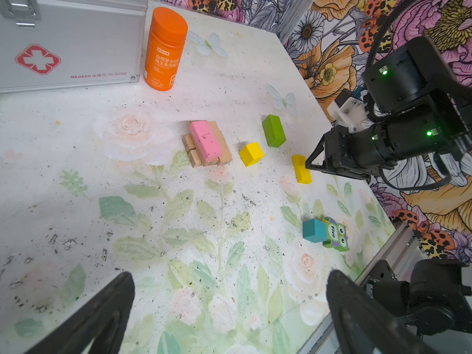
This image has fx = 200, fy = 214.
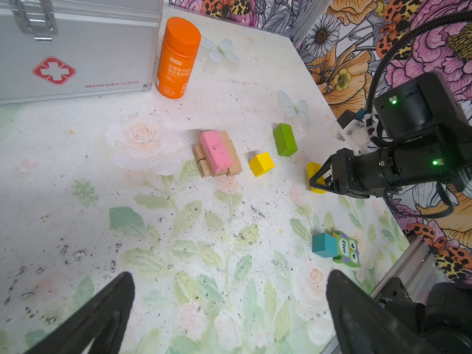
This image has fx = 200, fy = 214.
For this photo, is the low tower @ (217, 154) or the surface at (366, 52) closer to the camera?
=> The low tower @ (217, 154)
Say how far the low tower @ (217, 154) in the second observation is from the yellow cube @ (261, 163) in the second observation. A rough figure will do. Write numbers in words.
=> Nine centimetres
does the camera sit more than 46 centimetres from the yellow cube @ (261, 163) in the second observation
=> No
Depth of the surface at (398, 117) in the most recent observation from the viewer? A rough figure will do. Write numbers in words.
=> Twenty-six centimetres
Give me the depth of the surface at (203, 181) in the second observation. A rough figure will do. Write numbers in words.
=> Thirty-three centimetres
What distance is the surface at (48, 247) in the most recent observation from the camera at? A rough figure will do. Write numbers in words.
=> Twenty-one centimetres
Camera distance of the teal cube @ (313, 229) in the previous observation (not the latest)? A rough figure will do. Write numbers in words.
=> Thirty-seven centimetres
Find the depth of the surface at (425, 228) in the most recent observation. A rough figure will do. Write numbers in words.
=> Fifty-six centimetres
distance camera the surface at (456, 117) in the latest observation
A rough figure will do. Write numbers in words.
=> Twenty-three centimetres
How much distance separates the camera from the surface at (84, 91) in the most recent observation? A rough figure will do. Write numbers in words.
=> Twenty-eight centimetres
